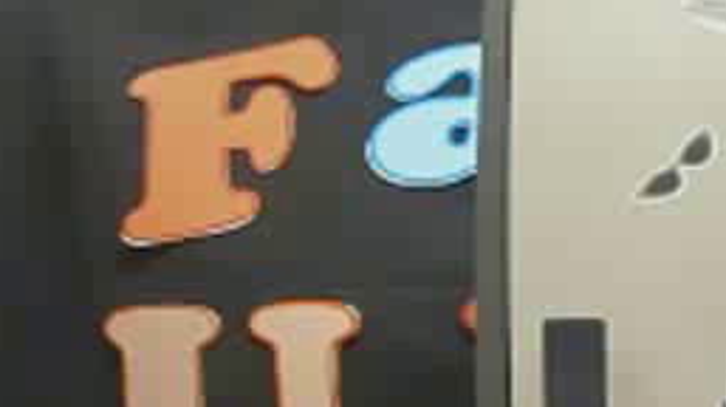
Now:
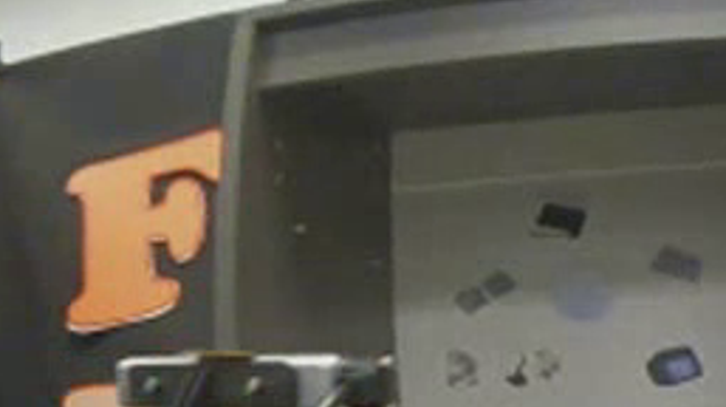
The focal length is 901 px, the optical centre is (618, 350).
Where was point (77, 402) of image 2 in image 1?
[123, 325]
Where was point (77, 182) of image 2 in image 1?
[142, 85]
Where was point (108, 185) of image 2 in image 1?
[179, 89]
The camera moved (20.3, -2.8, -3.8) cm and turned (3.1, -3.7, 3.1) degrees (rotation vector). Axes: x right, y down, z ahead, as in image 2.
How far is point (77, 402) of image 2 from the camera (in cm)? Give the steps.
Same point in image 1: (123, 325)
Lens distortion: too large to triangulate
Estimated depth: about 111.6 cm
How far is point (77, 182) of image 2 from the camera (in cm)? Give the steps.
Same point in image 1: (142, 85)
Lens distortion: too large to triangulate
Estimated depth: about 113.7 cm
